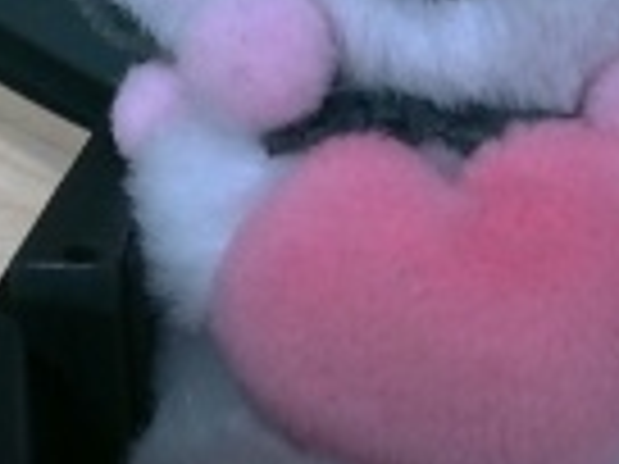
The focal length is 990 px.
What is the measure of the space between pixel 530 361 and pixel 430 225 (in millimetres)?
12

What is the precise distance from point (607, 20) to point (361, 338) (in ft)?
0.100

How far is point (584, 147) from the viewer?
7.3cm

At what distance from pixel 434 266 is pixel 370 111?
1.5 centimetres

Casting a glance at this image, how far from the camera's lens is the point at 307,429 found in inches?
2.85

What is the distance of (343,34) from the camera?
7.5 cm

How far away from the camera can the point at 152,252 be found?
0.268 ft

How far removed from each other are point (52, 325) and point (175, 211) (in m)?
0.013

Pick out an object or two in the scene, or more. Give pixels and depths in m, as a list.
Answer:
- plush (466, 320): 0.069 m

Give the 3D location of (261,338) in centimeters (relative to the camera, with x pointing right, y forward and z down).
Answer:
(-0.3, 7.2, 0.8)

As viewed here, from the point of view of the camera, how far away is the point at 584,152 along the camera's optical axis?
0.073 metres

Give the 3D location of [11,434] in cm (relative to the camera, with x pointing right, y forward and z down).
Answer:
(-1.9, 6.4, 1.3)

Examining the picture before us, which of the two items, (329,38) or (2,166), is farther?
(2,166)

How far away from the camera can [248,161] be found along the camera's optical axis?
7.8 centimetres

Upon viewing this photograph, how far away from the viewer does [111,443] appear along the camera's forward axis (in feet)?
0.263

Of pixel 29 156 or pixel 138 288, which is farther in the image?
pixel 29 156

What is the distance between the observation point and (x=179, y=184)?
8.0 cm
